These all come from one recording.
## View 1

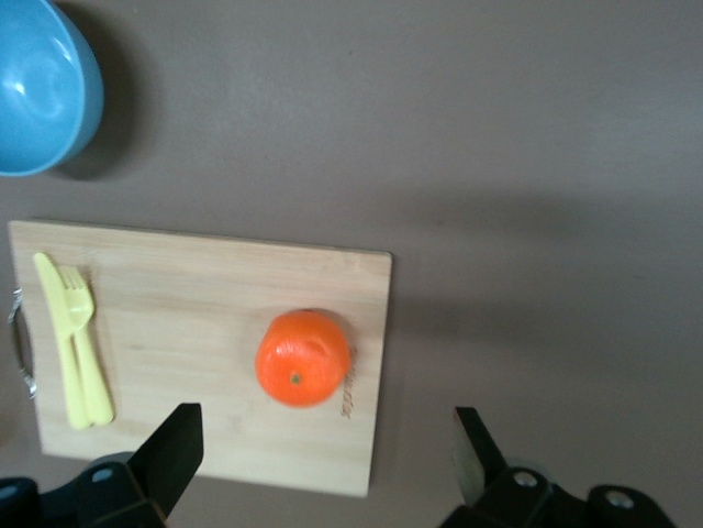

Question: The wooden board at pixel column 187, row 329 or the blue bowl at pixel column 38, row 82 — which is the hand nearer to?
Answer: wooden board

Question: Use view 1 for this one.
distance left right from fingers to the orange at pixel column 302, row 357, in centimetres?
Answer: 2.8 left

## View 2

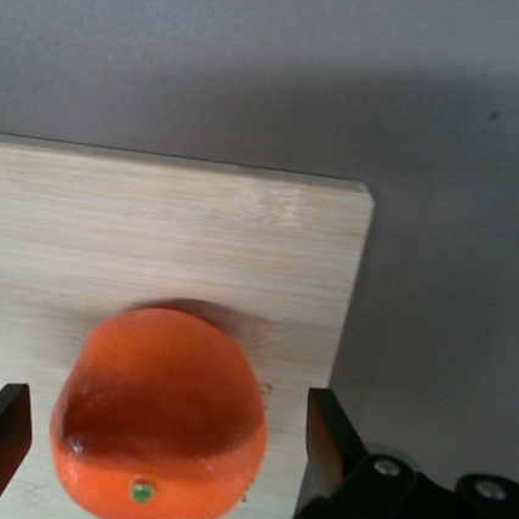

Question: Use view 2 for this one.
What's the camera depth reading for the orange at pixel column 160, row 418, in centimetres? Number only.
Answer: 13.8

